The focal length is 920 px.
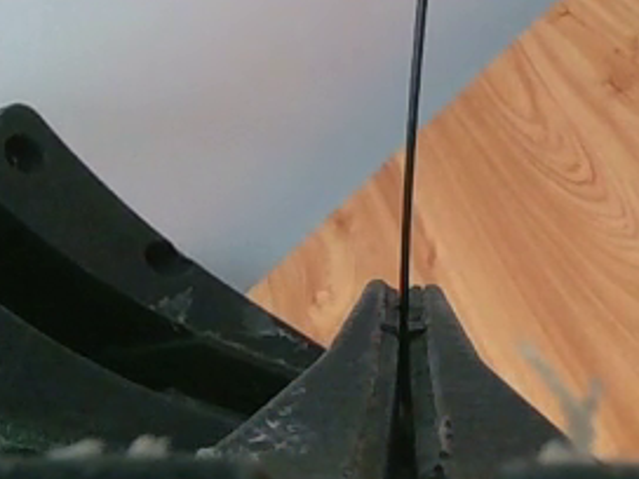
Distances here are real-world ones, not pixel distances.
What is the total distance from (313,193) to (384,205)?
96 millimetres

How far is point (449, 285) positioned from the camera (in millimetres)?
590

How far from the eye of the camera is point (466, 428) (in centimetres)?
8.6

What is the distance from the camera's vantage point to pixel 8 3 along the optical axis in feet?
2.00

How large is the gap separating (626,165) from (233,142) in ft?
1.01

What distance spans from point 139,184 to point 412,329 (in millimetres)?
617

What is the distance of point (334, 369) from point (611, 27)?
541 mm

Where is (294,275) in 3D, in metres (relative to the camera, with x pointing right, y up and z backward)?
(-0.018, -0.027, -0.715)

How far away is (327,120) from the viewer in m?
0.71

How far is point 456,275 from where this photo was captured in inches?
23.15

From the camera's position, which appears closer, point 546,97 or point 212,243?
point 546,97

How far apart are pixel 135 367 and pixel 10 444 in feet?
0.10

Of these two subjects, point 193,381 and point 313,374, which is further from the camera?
point 193,381

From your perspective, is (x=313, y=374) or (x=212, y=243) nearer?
(x=313, y=374)

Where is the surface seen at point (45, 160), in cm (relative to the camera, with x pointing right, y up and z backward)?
(-5.0, 1.5, -17.4)

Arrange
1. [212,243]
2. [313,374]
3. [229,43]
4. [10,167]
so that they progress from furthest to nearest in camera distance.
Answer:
1. [212,243]
2. [229,43]
3. [10,167]
4. [313,374]

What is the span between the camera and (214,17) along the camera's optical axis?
0.64m

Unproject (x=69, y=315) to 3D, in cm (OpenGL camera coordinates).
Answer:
(-4.5, -1.4, -17.1)

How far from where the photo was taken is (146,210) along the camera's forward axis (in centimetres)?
73.3

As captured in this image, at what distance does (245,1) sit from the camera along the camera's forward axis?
63.9 centimetres

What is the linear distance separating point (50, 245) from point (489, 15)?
0.57 meters

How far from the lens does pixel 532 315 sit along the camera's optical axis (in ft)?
1.74

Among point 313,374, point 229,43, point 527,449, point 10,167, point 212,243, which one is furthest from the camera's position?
point 212,243
